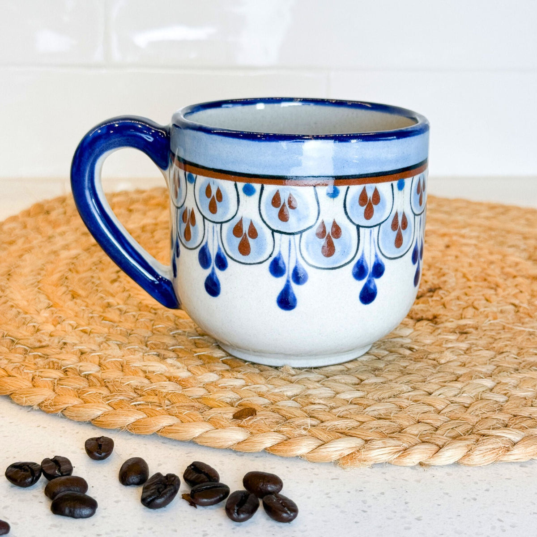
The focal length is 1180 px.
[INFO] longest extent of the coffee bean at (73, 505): 1.3 cm.
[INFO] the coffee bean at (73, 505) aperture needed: 0.7 cm.
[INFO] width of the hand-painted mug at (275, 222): 11.7 cm.
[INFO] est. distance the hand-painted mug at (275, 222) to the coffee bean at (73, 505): 11.0 cm.
